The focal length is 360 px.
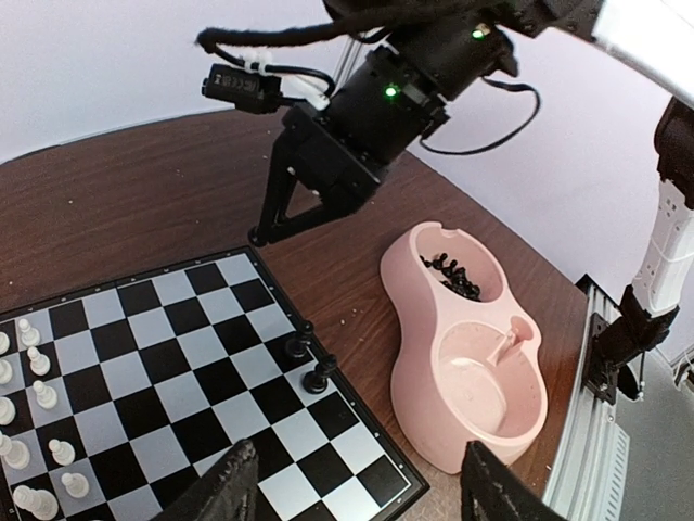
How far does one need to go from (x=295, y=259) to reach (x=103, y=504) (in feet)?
0.96

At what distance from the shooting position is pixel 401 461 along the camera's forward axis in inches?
10.10

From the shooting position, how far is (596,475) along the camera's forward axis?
31.9cm

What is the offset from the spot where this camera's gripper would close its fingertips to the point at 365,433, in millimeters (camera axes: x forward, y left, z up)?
(170, -6, -71)

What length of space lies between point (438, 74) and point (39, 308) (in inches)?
13.07

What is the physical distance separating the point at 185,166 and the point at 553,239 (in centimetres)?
67.2

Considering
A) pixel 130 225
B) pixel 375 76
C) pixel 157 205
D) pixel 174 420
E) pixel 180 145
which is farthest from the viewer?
pixel 180 145

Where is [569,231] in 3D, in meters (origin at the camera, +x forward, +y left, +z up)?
(0.645, -0.425, 0.080)

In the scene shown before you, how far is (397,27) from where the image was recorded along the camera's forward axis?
6.94 inches

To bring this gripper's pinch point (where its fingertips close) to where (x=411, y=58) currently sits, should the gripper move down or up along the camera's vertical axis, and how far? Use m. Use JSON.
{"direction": "up", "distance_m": 0.171}

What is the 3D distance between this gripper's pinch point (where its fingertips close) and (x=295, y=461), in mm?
162

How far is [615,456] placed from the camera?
349 millimetres

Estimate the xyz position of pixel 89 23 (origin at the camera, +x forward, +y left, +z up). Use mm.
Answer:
(306, 345, 319)

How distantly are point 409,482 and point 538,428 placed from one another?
0.13 meters

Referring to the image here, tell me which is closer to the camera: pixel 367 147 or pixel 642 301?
pixel 367 147

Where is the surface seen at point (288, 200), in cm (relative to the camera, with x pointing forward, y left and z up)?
(25.0, 4.8, 5.0)

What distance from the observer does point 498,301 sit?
389 mm

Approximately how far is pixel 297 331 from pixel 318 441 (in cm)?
8.5

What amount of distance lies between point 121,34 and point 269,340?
0.46m

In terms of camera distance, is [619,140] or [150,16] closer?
[150,16]

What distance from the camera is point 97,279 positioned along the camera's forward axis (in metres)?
0.27

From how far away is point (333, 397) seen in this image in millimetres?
275

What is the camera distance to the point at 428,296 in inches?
14.00

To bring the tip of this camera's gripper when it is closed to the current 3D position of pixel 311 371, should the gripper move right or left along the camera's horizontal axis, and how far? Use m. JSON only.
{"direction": "left", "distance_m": 0.036}

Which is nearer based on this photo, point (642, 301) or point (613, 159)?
point (642, 301)

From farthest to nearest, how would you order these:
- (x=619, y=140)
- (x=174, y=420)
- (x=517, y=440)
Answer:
1. (x=619, y=140)
2. (x=517, y=440)
3. (x=174, y=420)

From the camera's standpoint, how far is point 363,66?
0.20 metres
